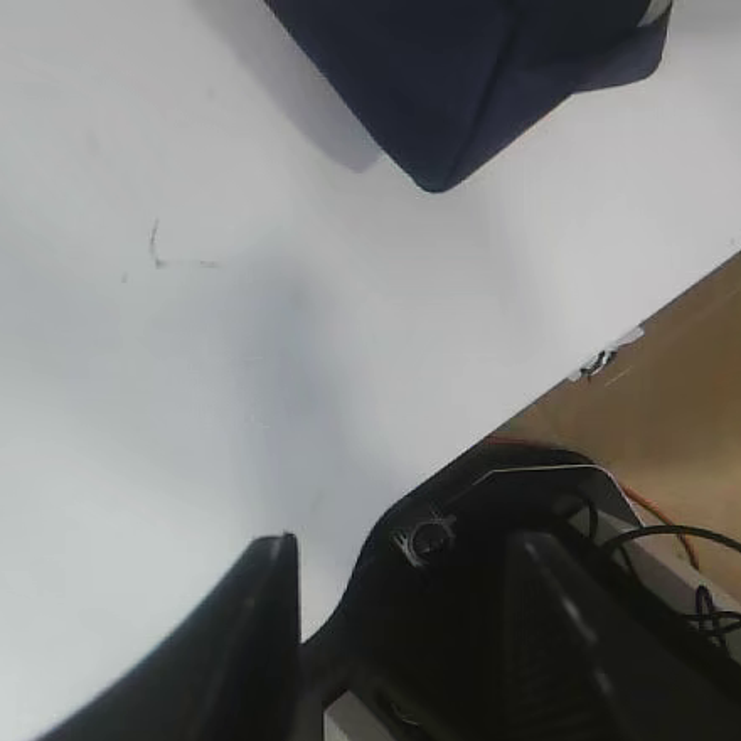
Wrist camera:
Estimate how far the bag at pixel (474,76) sits to the left or right of the gripper tips. I need it in centimetres. Return JSON. Count right as positive.
=> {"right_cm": 2.6}
up or down, gripper frame, gripper line to the bag at pixel (474,76), how far
I need it in centimetres. Return JSON. Use signs: + is up.
=> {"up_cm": 6.6}
How far forward is the bag at pixel (474,76), measured from the fingertips along where the gripper points, in centimetres? Return JSON.
=> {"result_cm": 21.1}
